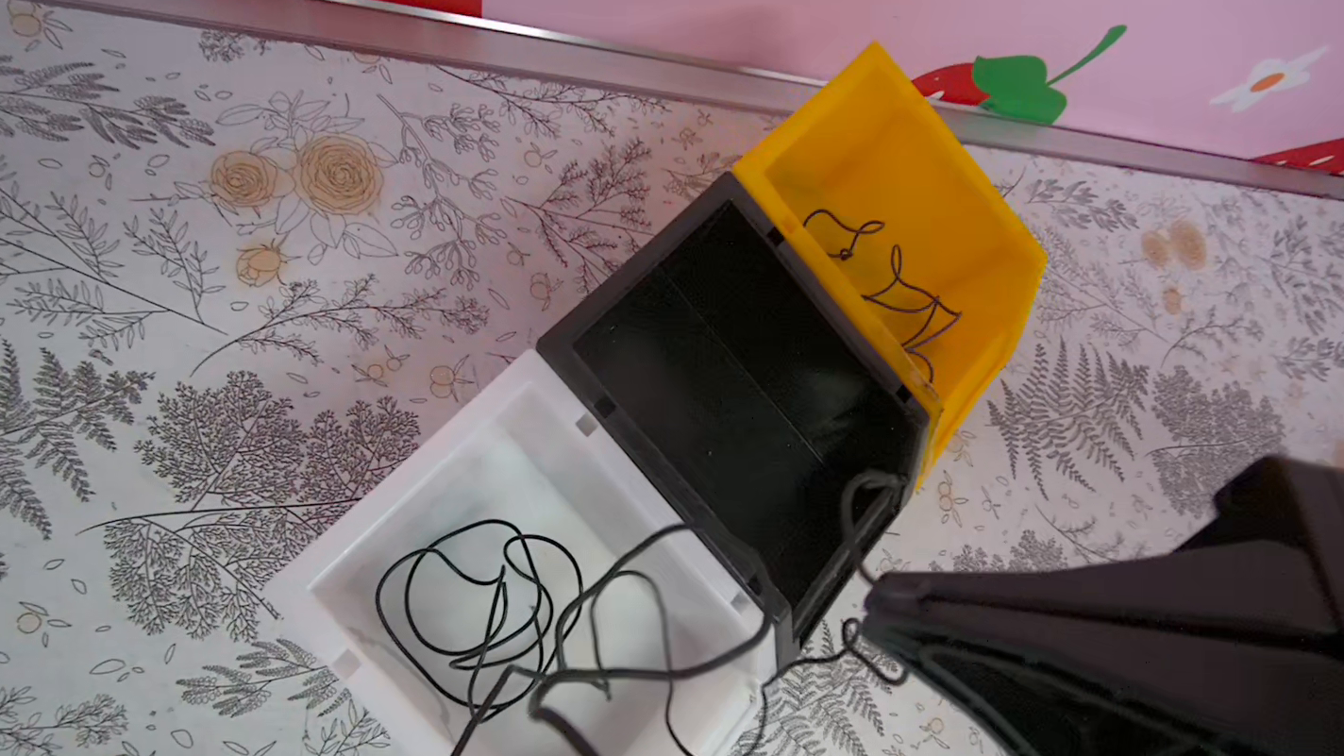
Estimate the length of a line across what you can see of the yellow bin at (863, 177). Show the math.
Real span ≈ 18.5 cm
Opposite edges: (818, 93), (990, 384)
Span in the image = √((990 - 818)² + (384 - 93)²) = 338 px
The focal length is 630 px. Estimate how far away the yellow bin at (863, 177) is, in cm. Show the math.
Depth = focal length × real span / span in the image = 630 × 18.5 / 338 = 34.5 cm
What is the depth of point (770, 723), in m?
0.330
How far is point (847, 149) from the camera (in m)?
0.359
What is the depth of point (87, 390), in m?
0.264
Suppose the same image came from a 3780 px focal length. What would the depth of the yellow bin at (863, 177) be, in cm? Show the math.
Depth = focal length × real span / span in the image = 3780 × 18.5 / 338 = 206.9 cm
